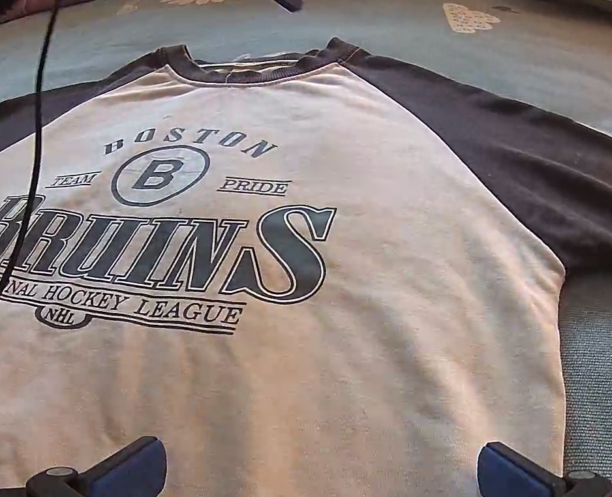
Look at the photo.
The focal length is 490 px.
The camera depth at the point at column 19, row 392 is 179 millimeters.
Relative to the camera, the point at column 78, row 276 sits at a depth of 230 millimeters.
As for the point at column 273, row 350 and the point at column 37, row 287, the farther away is the point at column 37, row 287.
The point at column 78, row 276 and the point at column 273, row 82 sit about 223 millimeters from each other.
